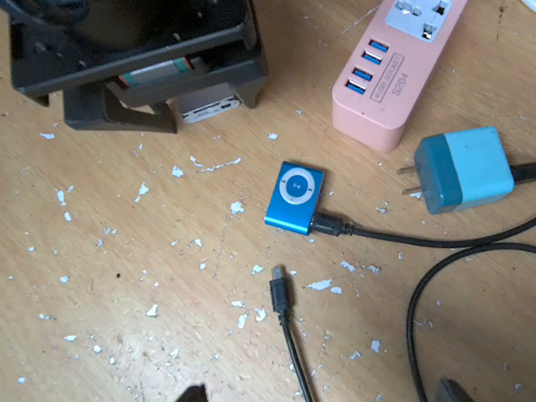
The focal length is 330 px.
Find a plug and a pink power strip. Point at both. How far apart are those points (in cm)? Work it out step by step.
Plug: at (464, 172), depth ≈ 19.0 cm
Pink power strip: at (381, 81), depth ≈ 20.5 cm
Difference in the image plane ≈ 6.9 cm
Depth difference = 20.5 − 19.0 = 1.5 cm
Distance = √(difference in the image plane² + depth difference²) = √(6.9² + 1.5²) = 7.1 cm
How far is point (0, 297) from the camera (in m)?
0.220
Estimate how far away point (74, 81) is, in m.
0.136
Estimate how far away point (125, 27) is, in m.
0.121
